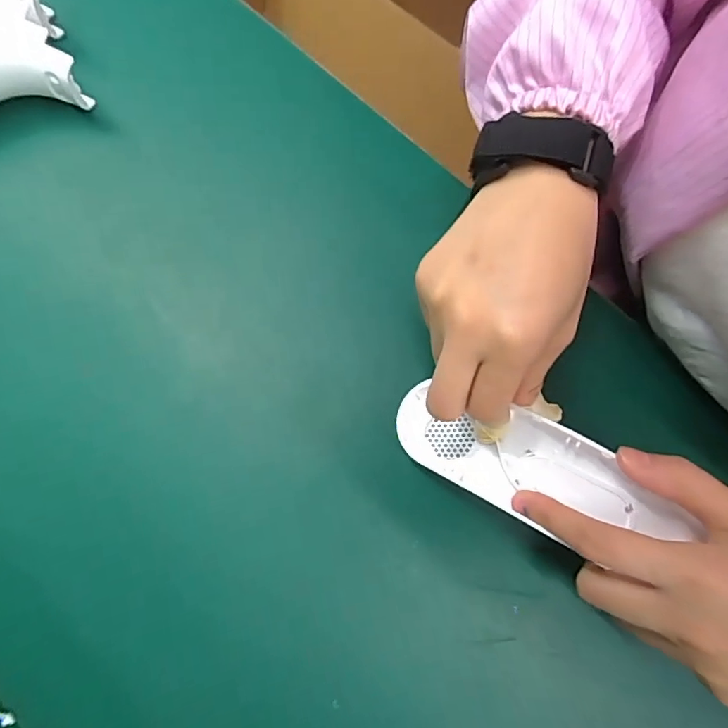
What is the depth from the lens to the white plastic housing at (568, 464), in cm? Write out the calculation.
Opposite edges: (414, 386), (692, 541)
Real size across the line of sight ≈ 16.5 cm
Size in the image = √((692 - 414)² + (541 - 386)²) = 318 px
Focal length ≈ 520 px
Depth = focal length × real size / size in the image = 520 × 16.5 / 318 = 27.0 cm
